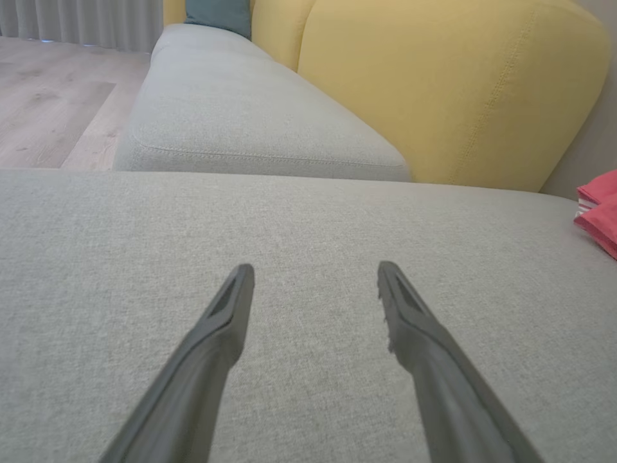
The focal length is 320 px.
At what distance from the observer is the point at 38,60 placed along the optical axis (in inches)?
82.15

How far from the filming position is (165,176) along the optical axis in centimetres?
34.1

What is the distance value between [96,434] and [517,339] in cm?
24.9

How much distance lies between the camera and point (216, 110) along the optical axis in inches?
23.56

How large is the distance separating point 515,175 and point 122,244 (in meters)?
0.738

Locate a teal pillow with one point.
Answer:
(220,15)

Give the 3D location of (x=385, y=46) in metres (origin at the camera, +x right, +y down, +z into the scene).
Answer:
(0.202, -0.486, 0.834)

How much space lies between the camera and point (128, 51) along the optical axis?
115.48 inches

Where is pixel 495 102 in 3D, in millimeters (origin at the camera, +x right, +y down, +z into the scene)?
(340, -235, 567)

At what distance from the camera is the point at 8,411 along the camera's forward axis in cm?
12.4

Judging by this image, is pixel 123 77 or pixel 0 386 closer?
pixel 0 386

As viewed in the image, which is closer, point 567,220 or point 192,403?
point 192,403

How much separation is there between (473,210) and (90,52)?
330.2cm

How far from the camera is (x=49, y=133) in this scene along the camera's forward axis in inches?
47.51

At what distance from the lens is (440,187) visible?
0.466 m

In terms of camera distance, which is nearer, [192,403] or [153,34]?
[192,403]

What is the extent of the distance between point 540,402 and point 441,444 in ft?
0.559

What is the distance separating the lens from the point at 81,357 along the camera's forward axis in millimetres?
149
